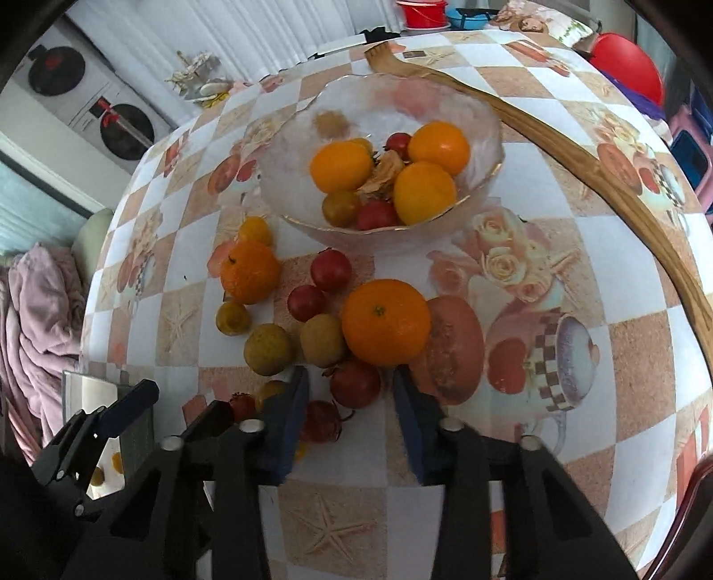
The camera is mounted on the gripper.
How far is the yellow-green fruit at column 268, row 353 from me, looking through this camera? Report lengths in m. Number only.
0.131
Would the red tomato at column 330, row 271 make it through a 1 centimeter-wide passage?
no
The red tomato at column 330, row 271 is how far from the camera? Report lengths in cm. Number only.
13.7
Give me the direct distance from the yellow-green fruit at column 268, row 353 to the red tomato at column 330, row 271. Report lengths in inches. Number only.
2.0
